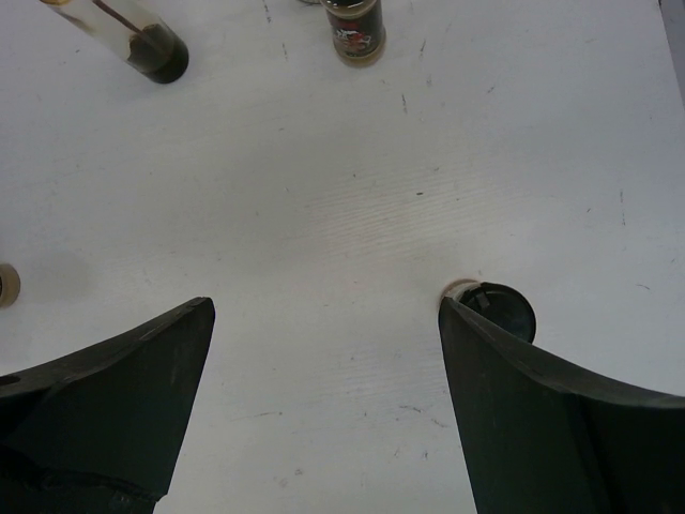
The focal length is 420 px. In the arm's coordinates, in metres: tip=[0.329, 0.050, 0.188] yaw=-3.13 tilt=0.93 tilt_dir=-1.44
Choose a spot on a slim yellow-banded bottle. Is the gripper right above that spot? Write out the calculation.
Slim yellow-banded bottle: at (146, 44)
Spot straight below the gripper: (369, 293)
Gap right in the picture ≈ -0.157 m
Gap up in the picture ≈ 0.177 m
Picture right, in the arm's axes = (cos(yaw), sin(yaw)) = (cos(-3.13), sin(-3.13)) = (-1.000, -0.012)
Picture up, in the arm's axes = (-sin(yaw), cos(yaw)) = (0.012, -1.000)
Move = gap right × picture right + gap up × picture up = -0.157 × (-1.000, -0.012) + 0.177 × (0.012, -1.000) = (0.159, -0.175) m
Target = tip + move = (0.329, 0.050) + (0.159, -0.175) = (0.488, -0.125) m
Length of the move = √(0.159² + (-0.175)²) = 0.236 m
Lined up (within 0.02 m)? 0.236 ≥ 0.02, so no
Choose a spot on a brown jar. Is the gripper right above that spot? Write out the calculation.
Brown jar: at (498, 312)
Spot straight below the gripper: (369, 293)
Gap right in the picture ≈ 0.073 m
Gap up in the picture ≈ -0.005 m
Picture right, in the arm's axes = (cos(yaw), sin(yaw)) = (cos(-3.13), sin(-3.13)) = (-1.000, -0.012)
Picture up, in the arm's axes = (-sin(yaw), cos(yaw)) = (0.012, -1.000)
Move = gap right × picture right + gap up × picture up = 0.073 × (-1.000, -0.012) + (-0.005) × (0.012, -1.000) = (-0.073, 0.004) m
Target = tip + move = (0.329, 0.050) + (-0.073, 0.004) = (0.256, 0.054) m
Length of the move = √((-0.073)² + 0.004²) = 0.073 m
Lined up (within 0.02 m)? 0.073 ≥ 0.02, so no
